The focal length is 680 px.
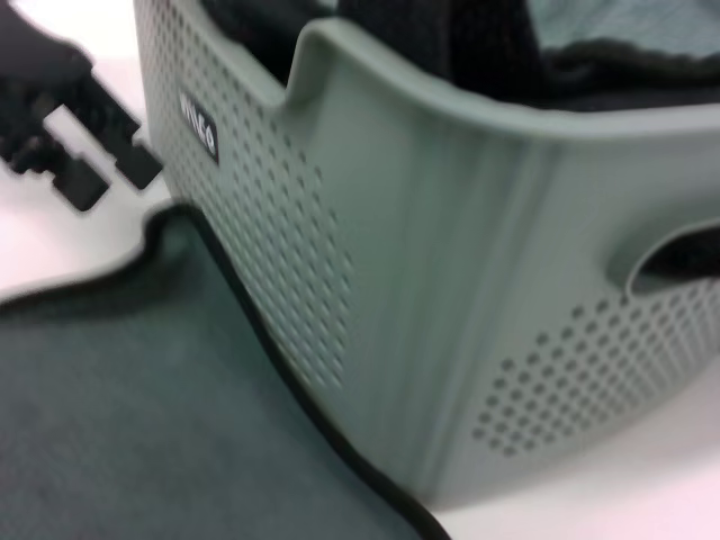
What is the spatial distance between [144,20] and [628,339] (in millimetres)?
303

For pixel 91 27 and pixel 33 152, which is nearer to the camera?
pixel 33 152

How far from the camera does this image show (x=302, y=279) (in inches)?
10.72

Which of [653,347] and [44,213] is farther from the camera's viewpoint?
[44,213]

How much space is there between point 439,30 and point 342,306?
114 mm

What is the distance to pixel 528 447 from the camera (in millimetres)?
292

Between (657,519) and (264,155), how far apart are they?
0.240 metres

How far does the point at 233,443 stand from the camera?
0.317 meters

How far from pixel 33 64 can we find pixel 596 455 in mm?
346

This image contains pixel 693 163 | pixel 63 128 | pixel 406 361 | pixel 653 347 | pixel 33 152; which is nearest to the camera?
pixel 693 163

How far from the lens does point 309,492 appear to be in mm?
304

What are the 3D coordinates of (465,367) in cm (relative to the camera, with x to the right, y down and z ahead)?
(3.2, 3.2, 22.7)

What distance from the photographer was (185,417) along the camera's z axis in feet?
1.064

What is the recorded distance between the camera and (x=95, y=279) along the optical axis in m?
0.378

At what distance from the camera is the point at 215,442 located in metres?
0.317

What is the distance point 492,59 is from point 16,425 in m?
0.263

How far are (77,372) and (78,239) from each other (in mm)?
98

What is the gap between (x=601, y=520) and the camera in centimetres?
31.0

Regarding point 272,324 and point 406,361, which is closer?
point 406,361

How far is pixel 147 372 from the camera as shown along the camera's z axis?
341 millimetres

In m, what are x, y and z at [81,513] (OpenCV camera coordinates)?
(-0.119, 0.101, 0.287)

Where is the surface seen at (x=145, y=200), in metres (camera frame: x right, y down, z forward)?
(-0.140, -0.045, 0.432)

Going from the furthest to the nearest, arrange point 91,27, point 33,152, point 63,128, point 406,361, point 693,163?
point 91,27 > point 63,128 > point 33,152 > point 406,361 > point 693,163
